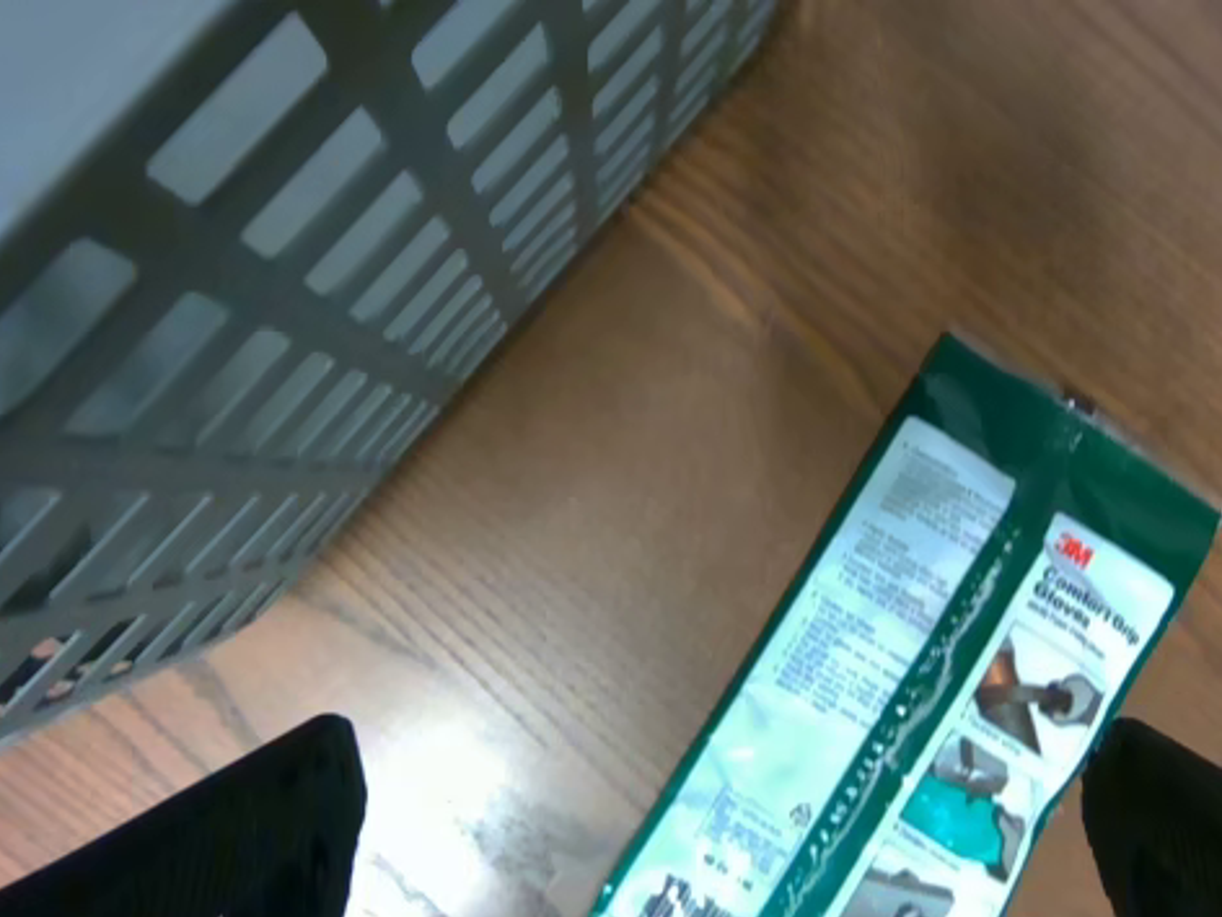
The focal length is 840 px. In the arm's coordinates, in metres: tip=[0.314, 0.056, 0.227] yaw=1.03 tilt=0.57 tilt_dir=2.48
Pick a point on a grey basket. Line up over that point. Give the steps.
Grey basket: at (249, 257)
Going straight down, the gripper lands at: (666, 621)
Error right in the image ≈ -0.067 m
Error up in the image ≈ 0.067 m
Image right, in the arm's axes = (cos(yaw), sin(yaw)) = (cos(1.03), sin(1.03)) = (0.515, 0.857)
Image up, in the arm's axes = (-sin(yaw), cos(yaw)) = (-0.857, 0.515)
Move = error right × image right + error up × image up = -0.067 × (0.515, 0.857) + 0.067 × (-0.857, 0.515) = (-0.092, -0.023) m
Goal = tip + move = (0.314, 0.056) + (-0.092, -0.023) = (0.222, 0.033) m
Length of the move = √((-0.092)² + (-0.023)²) = 0.095 m
Lined up to begin with (within 0.02 m)? 0.095 ≥ 0.02, so no
